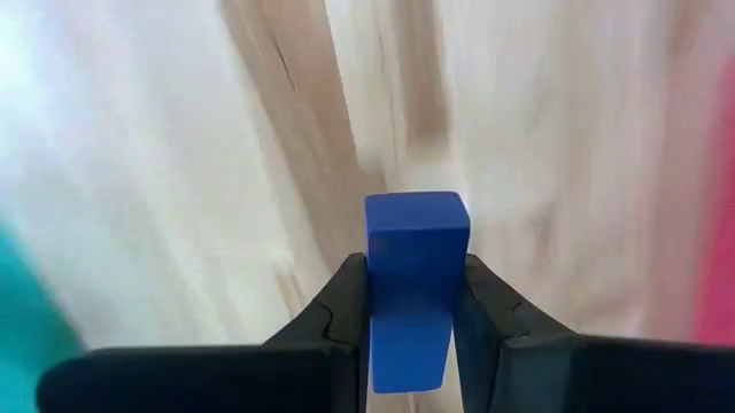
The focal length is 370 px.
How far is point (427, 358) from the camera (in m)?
0.097
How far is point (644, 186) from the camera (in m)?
0.171
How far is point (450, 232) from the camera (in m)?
0.079
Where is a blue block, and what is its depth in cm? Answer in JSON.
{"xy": [415, 281], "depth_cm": 8.5}
